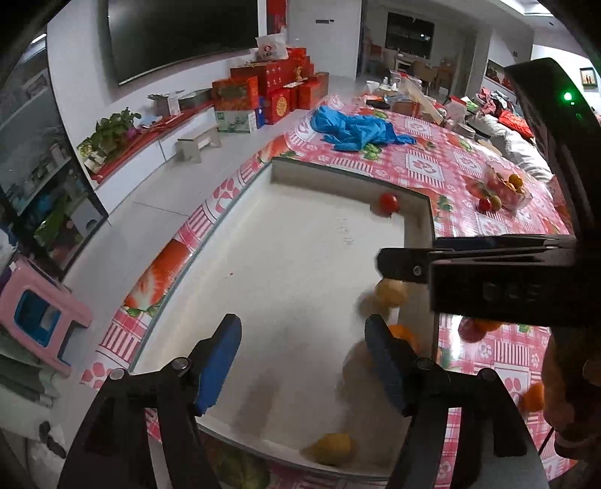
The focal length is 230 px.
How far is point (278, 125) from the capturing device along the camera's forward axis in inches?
69.57

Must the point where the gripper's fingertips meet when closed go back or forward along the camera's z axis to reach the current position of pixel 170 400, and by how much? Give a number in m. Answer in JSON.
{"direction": "back", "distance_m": 0.077}

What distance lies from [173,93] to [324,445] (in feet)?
6.45

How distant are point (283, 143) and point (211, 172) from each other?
3.800 feet

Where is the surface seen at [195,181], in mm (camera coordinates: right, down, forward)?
(-656, -467, 1256)

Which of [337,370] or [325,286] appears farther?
[325,286]

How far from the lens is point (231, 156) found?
142.6 centimetres

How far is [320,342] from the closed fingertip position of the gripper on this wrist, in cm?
5.9

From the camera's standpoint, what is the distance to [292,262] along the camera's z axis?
22.4 centimetres

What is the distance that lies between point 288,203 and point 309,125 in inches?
9.64

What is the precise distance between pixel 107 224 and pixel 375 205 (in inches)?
56.96

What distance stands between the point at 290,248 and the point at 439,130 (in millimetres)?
592

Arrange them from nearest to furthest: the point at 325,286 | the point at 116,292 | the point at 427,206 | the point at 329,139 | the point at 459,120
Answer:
the point at 325,286
the point at 427,206
the point at 329,139
the point at 459,120
the point at 116,292

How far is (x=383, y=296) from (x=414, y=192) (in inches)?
5.78

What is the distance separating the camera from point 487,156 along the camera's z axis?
1.486 ft

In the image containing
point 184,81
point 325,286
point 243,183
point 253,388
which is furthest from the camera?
point 184,81

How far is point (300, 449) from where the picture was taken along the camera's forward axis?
125 millimetres

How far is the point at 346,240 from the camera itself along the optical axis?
242mm

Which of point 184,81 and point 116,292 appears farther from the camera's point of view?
point 184,81

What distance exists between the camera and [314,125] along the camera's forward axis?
41.2cm

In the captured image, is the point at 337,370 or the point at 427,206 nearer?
the point at 337,370

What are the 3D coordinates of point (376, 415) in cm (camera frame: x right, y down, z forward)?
(5.7, 12.1, 14.1)

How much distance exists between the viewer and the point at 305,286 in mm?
208

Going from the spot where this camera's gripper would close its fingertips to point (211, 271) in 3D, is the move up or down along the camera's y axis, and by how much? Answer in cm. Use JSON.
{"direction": "up", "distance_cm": 2.1}

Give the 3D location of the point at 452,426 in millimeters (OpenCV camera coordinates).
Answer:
(128, 145, 127)

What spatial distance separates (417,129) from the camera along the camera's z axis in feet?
1.61

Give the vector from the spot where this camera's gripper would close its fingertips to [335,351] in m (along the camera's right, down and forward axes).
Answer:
(0.026, 0.040, 0.043)
